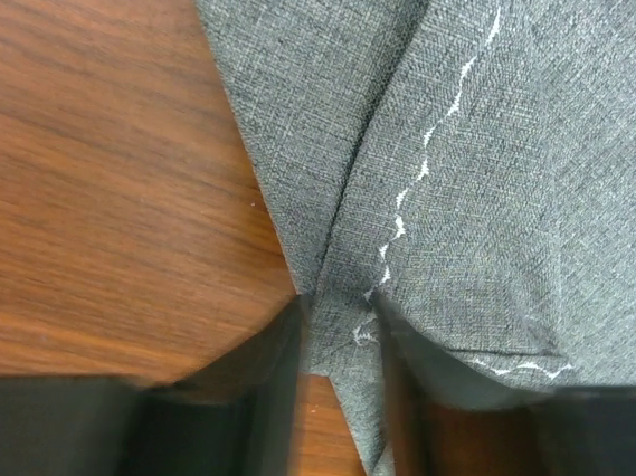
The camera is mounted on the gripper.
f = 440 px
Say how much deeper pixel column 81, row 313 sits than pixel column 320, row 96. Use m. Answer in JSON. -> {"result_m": 0.038}
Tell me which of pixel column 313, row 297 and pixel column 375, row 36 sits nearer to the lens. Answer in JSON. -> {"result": "pixel column 375, row 36"}
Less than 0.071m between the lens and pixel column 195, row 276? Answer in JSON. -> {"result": false}
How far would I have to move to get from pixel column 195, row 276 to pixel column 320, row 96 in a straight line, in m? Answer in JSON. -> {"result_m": 0.079}
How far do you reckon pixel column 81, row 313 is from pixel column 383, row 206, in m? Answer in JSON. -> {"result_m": 0.119}
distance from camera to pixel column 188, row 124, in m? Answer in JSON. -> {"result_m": 0.138}
